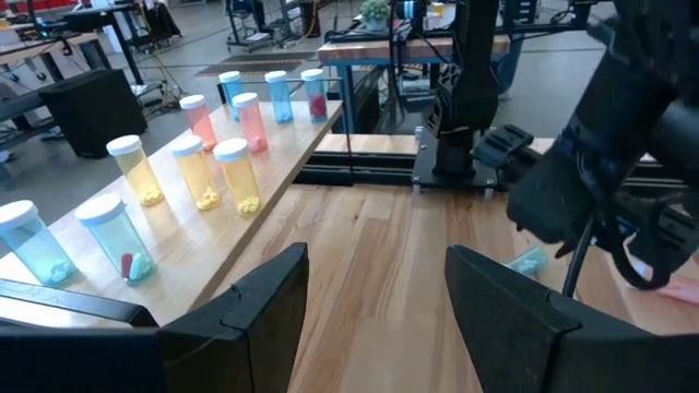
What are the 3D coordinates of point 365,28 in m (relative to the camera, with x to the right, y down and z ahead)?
(0.061, -0.764, 1.580)

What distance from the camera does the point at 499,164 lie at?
1.120 feet

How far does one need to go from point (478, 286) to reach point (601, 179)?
216 millimetres

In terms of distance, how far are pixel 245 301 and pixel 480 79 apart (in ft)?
1.55

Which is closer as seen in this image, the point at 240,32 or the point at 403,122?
the point at 403,122

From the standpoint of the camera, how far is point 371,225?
493 millimetres

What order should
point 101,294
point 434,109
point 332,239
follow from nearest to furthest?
point 101,294, point 332,239, point 434,109

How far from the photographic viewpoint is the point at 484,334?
8.4cm

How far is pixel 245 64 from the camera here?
4.36m

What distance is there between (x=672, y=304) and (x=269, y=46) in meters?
5.40

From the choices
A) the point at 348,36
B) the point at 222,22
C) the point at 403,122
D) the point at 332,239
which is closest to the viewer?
the point at 332,239

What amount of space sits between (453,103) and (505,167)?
0.556 feet

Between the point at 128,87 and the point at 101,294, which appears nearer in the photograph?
the point at 101,294

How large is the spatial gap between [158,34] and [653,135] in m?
5.25

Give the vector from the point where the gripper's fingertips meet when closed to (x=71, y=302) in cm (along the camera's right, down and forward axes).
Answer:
(-16.4, 3.8, 8.2)

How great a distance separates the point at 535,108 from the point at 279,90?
2.54 m

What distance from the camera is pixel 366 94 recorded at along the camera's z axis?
2.00 meters

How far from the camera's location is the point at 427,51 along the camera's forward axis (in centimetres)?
136.1

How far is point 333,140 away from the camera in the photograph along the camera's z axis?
698 millimetres

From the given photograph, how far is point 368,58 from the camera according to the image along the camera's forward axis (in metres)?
1.45

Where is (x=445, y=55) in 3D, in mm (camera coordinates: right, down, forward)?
(357, -552, 1350)

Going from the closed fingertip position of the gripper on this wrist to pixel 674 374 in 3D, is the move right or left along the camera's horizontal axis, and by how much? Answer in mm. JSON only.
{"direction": "right", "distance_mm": 28}

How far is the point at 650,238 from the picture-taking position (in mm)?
235

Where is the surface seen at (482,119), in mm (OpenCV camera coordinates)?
(178, -109, 483)

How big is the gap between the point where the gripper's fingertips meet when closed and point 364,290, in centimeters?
30.1

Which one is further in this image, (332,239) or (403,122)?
(403,122)

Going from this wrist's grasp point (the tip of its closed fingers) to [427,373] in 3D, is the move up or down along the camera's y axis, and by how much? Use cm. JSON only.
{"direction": "down", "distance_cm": 13.7}
